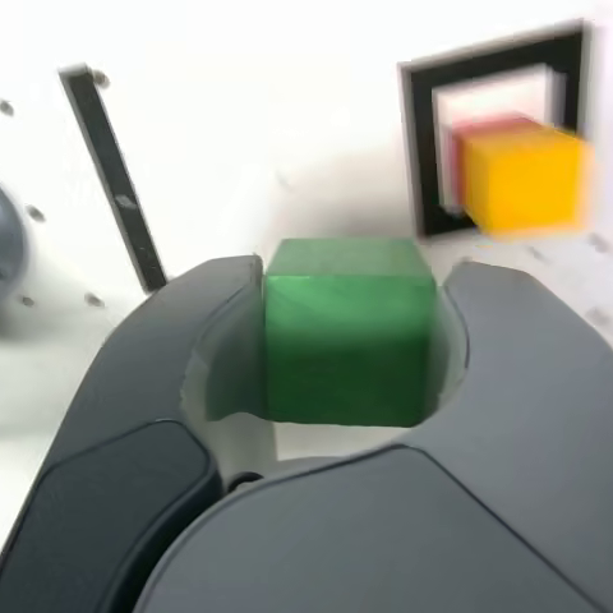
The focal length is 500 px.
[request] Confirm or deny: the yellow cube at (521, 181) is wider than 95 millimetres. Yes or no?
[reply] no
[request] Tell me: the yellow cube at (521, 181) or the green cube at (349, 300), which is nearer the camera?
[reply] the green cube
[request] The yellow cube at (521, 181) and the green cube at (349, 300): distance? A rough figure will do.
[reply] 168 millimetres
